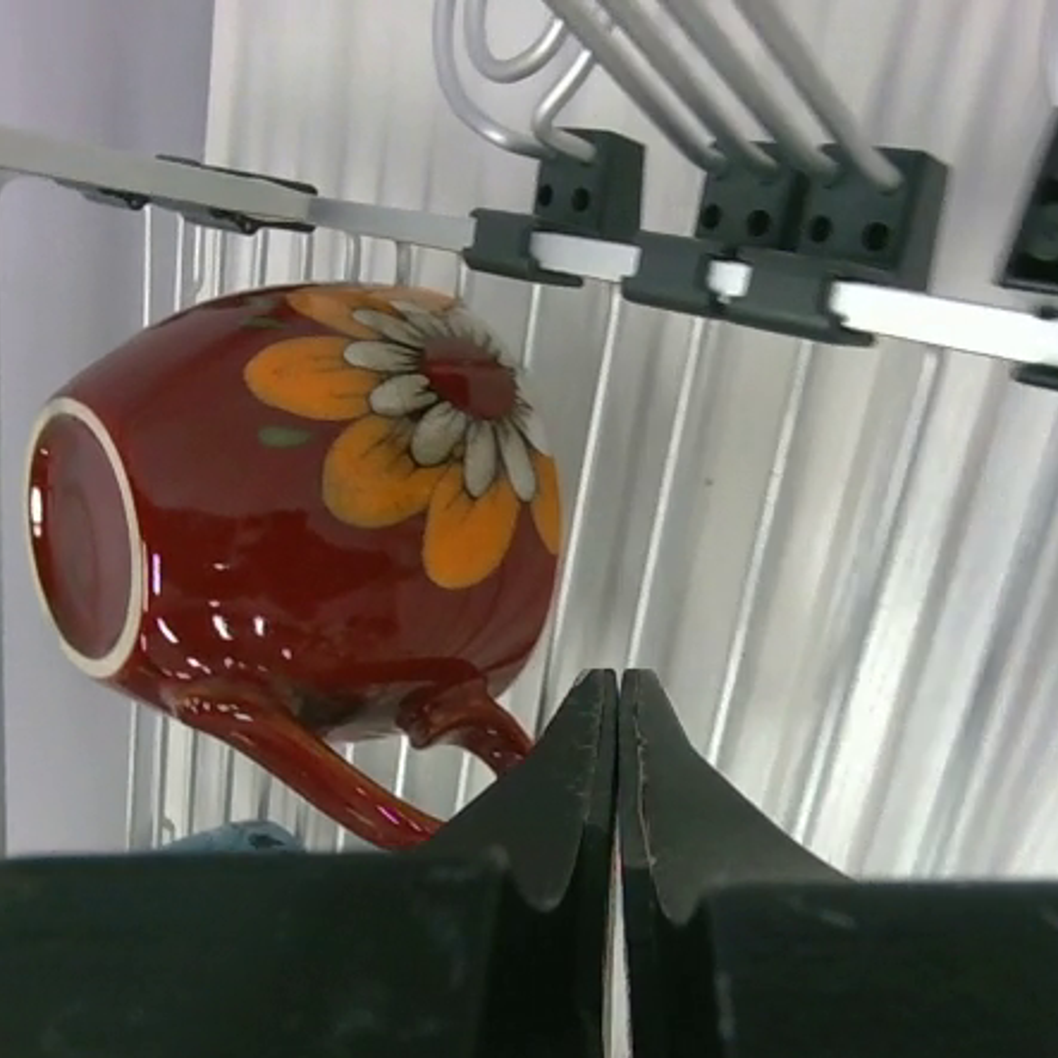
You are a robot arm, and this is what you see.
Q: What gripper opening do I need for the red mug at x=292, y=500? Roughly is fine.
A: approx. 11 cm
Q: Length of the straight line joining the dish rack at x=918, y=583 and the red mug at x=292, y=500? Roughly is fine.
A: approx. 13 cm
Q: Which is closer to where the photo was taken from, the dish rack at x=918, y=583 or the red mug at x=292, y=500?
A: the red mug
